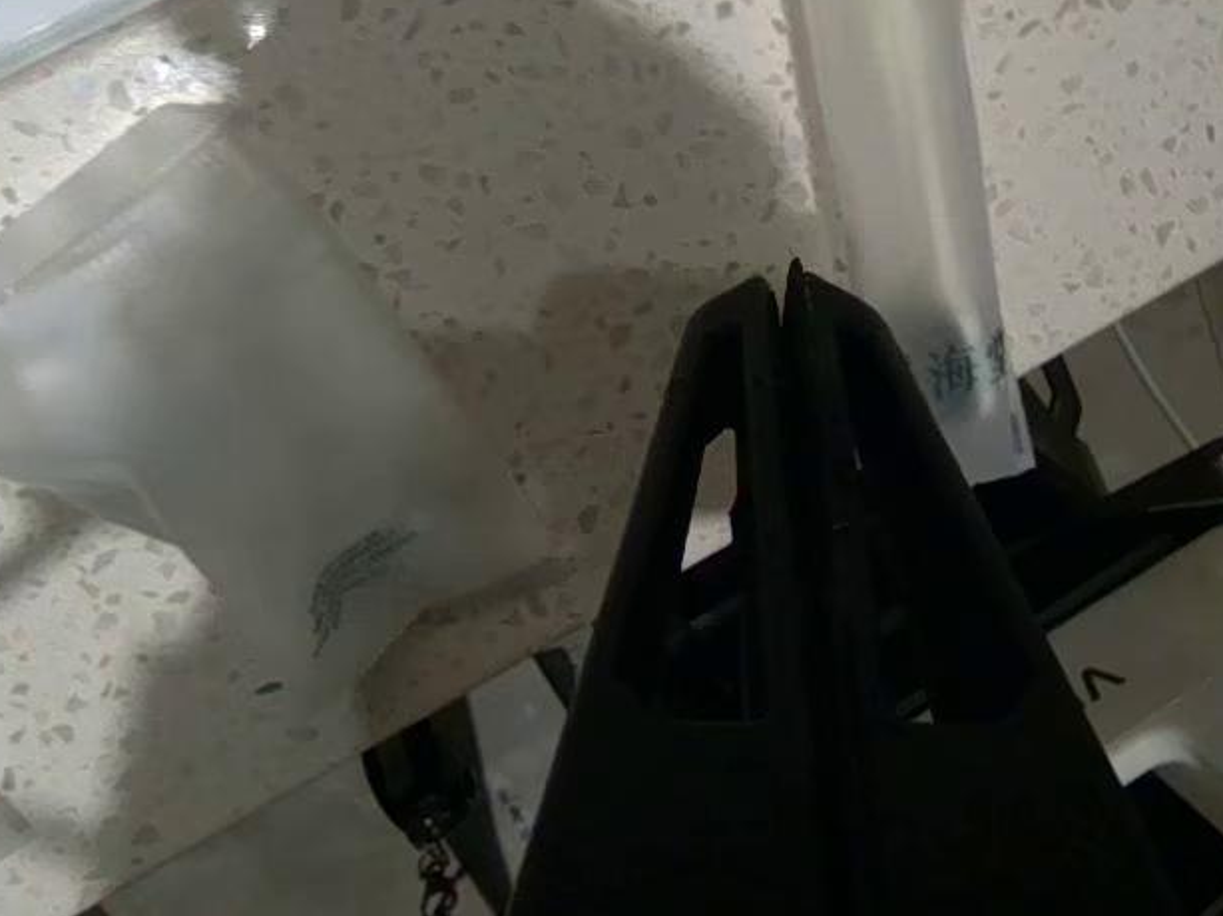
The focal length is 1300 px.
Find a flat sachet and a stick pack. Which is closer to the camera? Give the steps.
Flat sachet: at (194, 393), depth ≈ 19.0 cm
Stick pack: at (885, 58), depth ≈ 21.5 cm
Compare the depths: 19.0 < 21.5
Answer: flat sachet
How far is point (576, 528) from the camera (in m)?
0.232
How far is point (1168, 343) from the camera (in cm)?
117.2
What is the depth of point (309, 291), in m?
0.200
